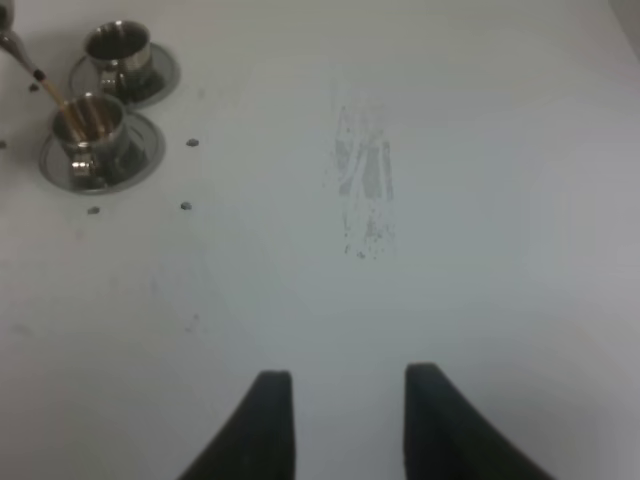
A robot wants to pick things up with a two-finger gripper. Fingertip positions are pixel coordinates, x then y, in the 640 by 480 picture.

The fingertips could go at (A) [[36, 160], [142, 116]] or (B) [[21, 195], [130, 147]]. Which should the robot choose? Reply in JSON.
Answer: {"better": "A", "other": "finger_hits_object"}

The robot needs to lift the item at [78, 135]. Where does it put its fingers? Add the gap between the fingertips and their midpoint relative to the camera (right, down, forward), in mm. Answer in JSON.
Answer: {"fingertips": [[42, 135], [139, 166]], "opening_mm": 89, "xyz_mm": [-176, -72, 470]}

